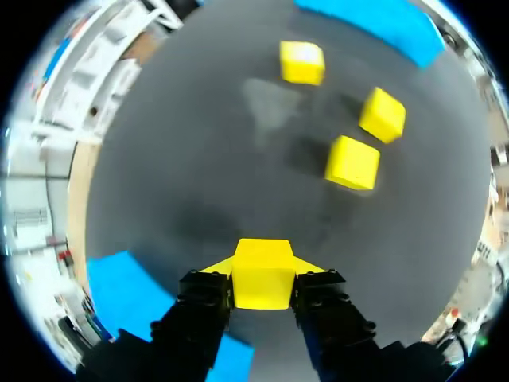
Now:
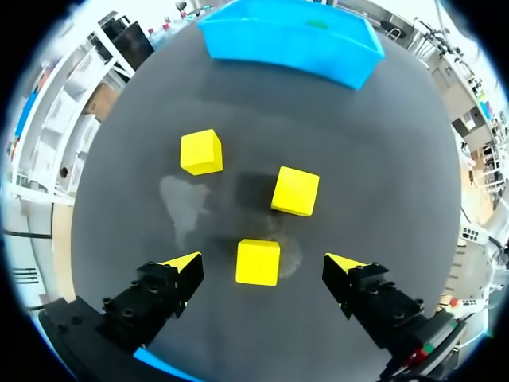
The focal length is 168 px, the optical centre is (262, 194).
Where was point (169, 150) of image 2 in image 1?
[255, 58]
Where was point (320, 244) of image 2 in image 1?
[394, 175]
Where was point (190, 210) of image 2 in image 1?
[275, 110]
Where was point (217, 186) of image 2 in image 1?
[309, 95]
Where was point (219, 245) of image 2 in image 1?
[304, 149]
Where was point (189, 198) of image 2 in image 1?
[276, 99]
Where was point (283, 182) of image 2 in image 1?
[380, 101]
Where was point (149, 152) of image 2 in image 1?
[228, 58]
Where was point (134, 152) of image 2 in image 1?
[207, 58]
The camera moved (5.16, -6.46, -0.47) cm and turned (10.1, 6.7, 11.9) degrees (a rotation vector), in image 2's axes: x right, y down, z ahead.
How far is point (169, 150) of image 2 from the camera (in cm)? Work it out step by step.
Same point in image 1: (255, 58)
Lens distortion: too large to triangulate
Estimated depth ≈ 16.2 cm
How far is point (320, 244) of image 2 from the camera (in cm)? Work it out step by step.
Same point in image 1: (394, 175)
Lens distortion: too large to triangulate
Estimated depth ≈ 14.2 cm
